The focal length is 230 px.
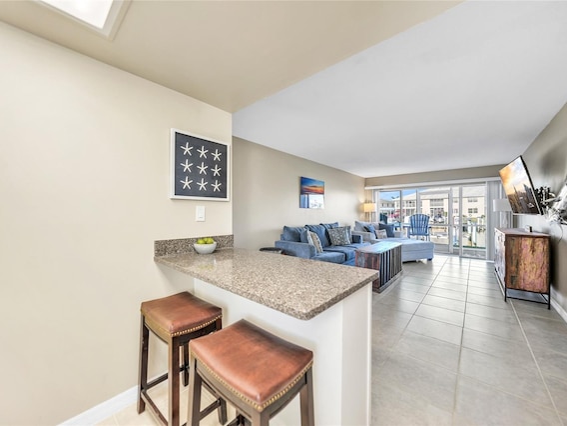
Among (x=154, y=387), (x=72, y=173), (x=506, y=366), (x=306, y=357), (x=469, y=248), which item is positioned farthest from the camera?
(x=469, y=248)

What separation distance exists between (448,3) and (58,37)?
1.87 m

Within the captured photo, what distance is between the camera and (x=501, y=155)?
4967 millimetres

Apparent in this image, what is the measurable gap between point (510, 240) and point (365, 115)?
8.31 ft

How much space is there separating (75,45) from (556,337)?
4368mm

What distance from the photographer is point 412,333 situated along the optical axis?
2.38 meters

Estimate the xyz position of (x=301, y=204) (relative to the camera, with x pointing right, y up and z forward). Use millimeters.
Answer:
(372, 184, 5108)

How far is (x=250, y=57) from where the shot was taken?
1.35m

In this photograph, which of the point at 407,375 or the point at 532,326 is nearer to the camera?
the point at 407,375

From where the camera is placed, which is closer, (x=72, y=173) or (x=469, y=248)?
(x=72, y=173)

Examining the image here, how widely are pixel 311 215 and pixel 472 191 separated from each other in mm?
4501

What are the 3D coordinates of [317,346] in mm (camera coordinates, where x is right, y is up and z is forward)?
(153, -615, 1090)

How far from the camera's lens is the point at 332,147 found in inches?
168

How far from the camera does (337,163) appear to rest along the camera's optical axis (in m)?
5.61

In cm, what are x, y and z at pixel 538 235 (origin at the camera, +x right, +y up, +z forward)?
(314, -28, 308)

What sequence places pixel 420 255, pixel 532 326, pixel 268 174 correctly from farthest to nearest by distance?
pixel 420 255, pixel 268 174, pixel 532 326

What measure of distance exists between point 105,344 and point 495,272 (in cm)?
612

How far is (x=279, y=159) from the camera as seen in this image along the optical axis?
15.0ft

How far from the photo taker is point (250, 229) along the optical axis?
13.0ft

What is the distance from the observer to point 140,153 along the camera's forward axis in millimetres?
1486

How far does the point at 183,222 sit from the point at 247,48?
1209mm

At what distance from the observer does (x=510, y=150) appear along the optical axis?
457cm

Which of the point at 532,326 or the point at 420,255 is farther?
the point at 420,255
